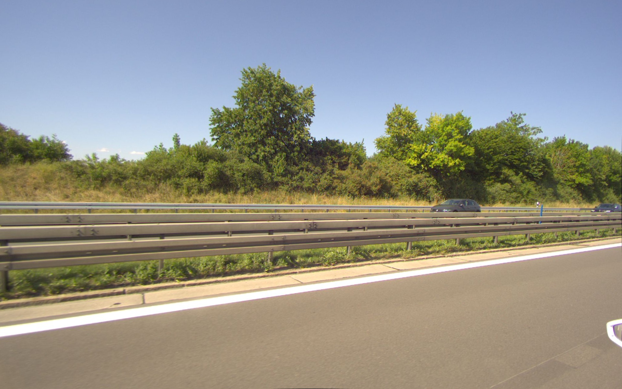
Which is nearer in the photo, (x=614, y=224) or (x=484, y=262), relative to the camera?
(x=484, y=262)

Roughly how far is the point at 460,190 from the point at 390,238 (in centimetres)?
3519

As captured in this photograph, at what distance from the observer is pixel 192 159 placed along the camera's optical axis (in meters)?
24.2

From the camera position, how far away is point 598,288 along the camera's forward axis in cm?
549

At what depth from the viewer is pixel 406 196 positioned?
3394cm

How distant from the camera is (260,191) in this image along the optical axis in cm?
2574

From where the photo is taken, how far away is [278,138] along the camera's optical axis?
94.0 ft

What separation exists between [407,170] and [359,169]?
633 centimetres

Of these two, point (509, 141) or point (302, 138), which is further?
point (509, 141)

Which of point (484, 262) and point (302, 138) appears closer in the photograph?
point (484, 262)

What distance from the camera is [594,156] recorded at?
190 ft

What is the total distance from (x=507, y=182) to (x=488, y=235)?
39.6m

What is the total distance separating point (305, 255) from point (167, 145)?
951 inches

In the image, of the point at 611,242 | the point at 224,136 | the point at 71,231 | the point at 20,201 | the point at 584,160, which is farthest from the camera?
the point at 584,160

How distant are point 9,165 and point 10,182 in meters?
1.51

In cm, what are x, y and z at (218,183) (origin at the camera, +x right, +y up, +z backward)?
(-730, 96, -2465)

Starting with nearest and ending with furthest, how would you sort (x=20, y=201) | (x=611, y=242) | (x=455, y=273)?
(x=455, y=273) < (x=611, y=242) < (x=20, y=201)

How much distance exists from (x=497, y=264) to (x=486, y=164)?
40127 millimetres

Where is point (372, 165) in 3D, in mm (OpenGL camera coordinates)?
(6187, 3127, -33468)

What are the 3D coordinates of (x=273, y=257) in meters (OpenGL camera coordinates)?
(-0.83, -1.19, -6.57)

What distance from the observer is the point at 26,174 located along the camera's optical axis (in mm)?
19207

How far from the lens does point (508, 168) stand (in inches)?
1756

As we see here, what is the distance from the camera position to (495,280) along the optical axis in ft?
19.3
